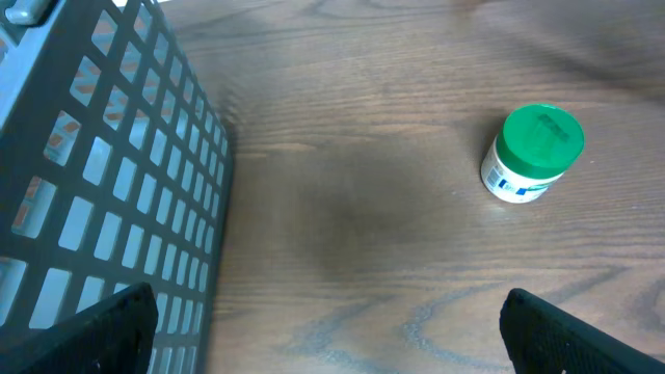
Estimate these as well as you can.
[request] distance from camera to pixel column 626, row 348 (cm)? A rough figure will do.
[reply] 7
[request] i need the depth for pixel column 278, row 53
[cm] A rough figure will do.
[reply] 49
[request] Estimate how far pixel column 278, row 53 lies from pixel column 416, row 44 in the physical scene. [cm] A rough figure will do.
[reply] 20
